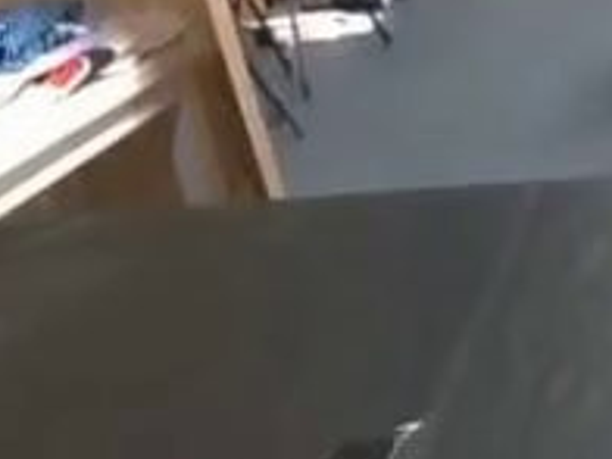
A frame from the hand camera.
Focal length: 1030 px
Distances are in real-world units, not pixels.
Straight-line distance, the spot at pixel (373,110) to the spot at pixel (370,279)? Roughly is fine.
Roughly 3124mm.
Which has the larger distance to the camera, the spot at pixel (148,92) or the spot at pixel (407,248)?
My answer is the spot at pixel (148,92).
What is the distance between the camera and the spot at pixel (435,310)? Roughly is fine.
Depth: 533mm.
What's the depth to the spot at pixel (370,279)? Roughly is fine.
587mm from the camera.
How distant is the spot at pixel (407,248) from the spot at pixel (148,92)? Roughly is fine.
Looks like 716mm.
